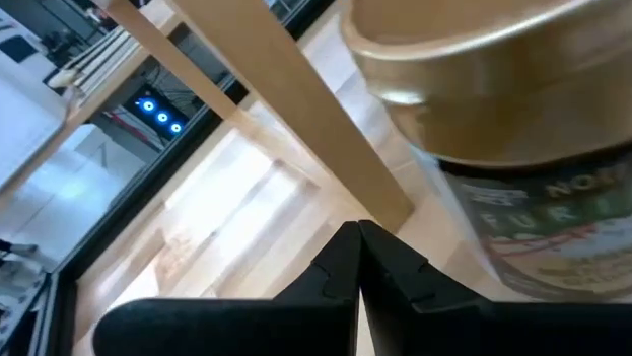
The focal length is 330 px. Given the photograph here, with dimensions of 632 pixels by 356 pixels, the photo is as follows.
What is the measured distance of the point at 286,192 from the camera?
0.235 metres

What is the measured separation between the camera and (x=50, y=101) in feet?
2.781

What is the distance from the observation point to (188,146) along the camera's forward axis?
0.383 m

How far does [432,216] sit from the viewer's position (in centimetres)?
16.0

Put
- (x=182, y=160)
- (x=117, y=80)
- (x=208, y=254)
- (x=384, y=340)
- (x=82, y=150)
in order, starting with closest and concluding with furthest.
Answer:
(x=384, y=340)
(x=208, y=254)
(x=182, y=160)
(x=117, y=80)
(x=82, y=150)

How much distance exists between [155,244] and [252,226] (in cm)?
12.2

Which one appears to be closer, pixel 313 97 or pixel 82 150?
pixel 313 97

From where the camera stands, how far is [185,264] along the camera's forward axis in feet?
0.839

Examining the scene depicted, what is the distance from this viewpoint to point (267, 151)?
0.919 feet

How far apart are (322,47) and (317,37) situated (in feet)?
0.096

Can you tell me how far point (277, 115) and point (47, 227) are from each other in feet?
11.863

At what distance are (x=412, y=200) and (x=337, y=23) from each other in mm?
262

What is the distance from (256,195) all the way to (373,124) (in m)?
0.104

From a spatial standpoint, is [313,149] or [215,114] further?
[215,114]

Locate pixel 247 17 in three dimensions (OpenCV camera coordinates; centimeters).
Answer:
(-1.9, -4.5, 9.3)

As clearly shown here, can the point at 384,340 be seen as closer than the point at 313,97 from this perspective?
Yes

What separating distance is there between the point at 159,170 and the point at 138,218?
5.8cm

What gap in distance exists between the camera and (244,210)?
252mm

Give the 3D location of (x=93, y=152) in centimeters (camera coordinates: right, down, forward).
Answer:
(-190.3, -21.6, 281.4)

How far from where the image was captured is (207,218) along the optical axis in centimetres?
27.6

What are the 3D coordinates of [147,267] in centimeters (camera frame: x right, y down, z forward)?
(-14.7, 7.8, 28.4)

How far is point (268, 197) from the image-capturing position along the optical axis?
245 millimetres

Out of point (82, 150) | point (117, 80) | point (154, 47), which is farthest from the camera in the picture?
point (82, 150)
